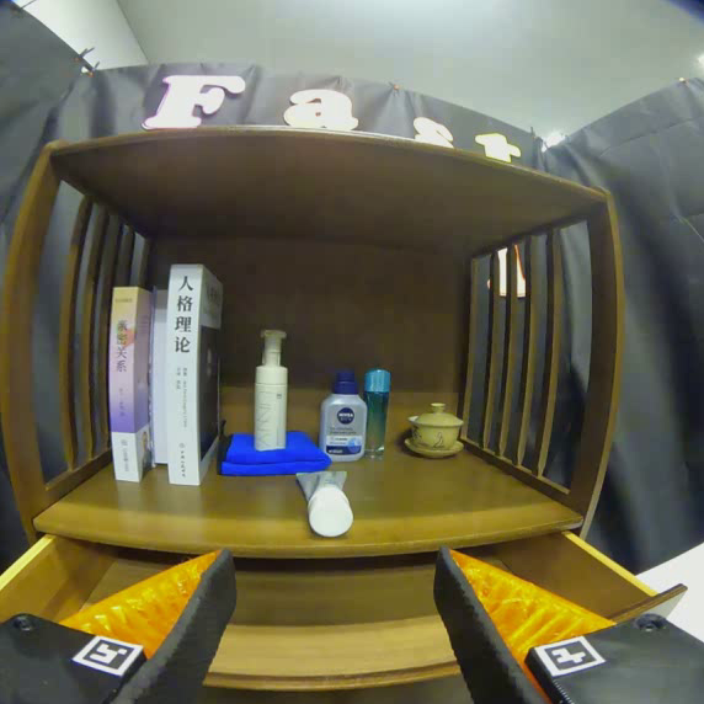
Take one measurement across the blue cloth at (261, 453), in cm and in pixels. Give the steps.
Actual size: about 11.9 cm
Endpoints: (226, 455), (322, 451)
Size in pixels = sqrt((322 - 226)^2 + (455 - 451)^2) = 96 px
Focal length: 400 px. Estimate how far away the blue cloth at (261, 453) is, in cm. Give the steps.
Depth = focal length * actual size / size in pixels = 400 * 11.9 / 96 = 49.6 cm
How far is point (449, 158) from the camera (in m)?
0.310
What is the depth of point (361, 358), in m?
0.657
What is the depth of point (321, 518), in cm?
31.3
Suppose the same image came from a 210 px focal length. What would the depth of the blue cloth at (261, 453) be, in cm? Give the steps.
Depth = focal length * actual size / size in pixels = 210 * 11.9 / 96 = 26.0 cm
